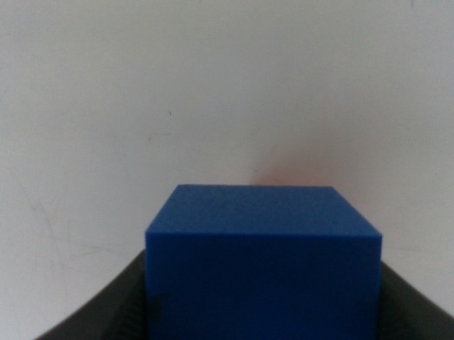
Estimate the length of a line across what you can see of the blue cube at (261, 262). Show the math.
Real span ~ 5.6 cm
Edges: (146, 262), (380, 262)
Span in the image = 380 - 146 = 234 px
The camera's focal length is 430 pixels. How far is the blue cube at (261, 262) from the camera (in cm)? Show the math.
Depth = focal length * real span / span in the image = 430 * 5.6 / 234 = 10.3 cm
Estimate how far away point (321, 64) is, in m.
0.24
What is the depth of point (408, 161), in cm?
24.3
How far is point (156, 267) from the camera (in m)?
0.10
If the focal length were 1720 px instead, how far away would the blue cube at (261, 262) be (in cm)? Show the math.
Depth = focal length * real span / span in the image = 1720 * 5.6 / 234 = 41.2 cm
